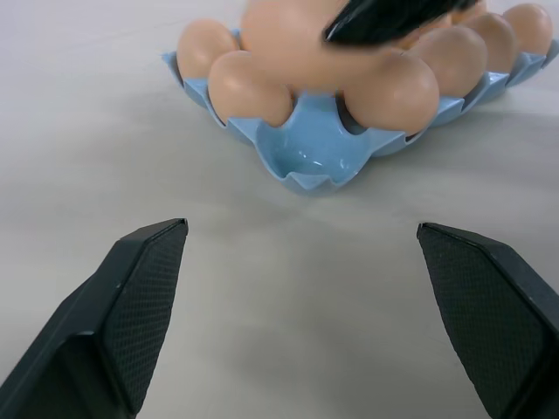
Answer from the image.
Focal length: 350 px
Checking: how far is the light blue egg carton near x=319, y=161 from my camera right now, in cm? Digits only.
15.6

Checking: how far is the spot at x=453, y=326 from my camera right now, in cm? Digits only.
8.3

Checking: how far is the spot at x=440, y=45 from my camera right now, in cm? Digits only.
15.5

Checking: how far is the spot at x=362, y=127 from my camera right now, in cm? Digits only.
15.5

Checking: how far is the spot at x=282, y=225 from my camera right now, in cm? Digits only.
14.4

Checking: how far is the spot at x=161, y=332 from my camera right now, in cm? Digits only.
7.9

